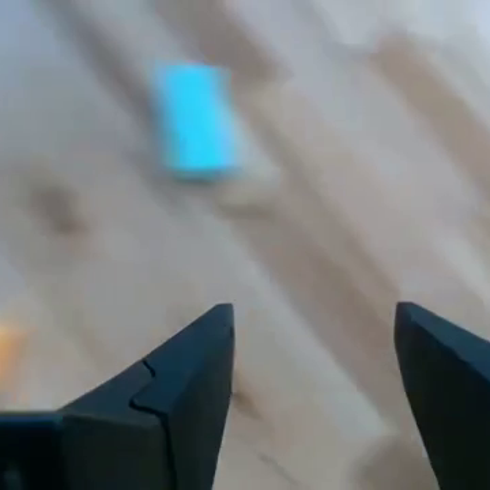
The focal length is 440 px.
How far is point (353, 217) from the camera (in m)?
0.252
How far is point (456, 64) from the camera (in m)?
0.277
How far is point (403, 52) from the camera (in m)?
0.275
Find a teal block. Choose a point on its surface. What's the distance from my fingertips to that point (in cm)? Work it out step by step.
Where the fingertips would meet: at (320, 322), depth ≈ 10.9 cm
Teal block: at (192, 94), depth ≈ 23.9 cm
Ahead = object depth - fingertip depth = 23.9 - 10.9 = 13.0 cm
Right of the fingertips ≈ -5.7 cm
Down from the fingertips ≈ -10.2 cm
Straight-line distance = √(ahead² + right² + down²) = √(13.0² + (-5.7)² + (-10.2)²) = 17.5 cm
